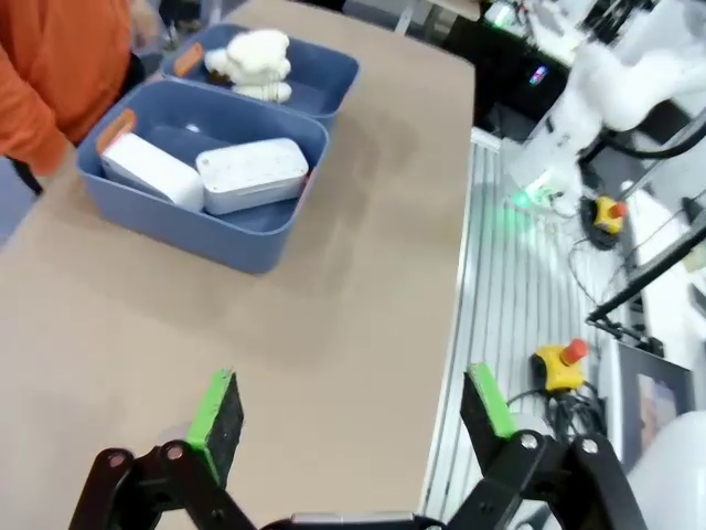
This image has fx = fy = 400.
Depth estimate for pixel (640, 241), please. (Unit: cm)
88.5

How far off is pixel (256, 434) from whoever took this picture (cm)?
38.4

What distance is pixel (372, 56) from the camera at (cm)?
79.7

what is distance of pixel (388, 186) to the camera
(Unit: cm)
60.2

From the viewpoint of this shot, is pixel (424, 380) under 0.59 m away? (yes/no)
yes

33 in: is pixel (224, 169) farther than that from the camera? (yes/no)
no

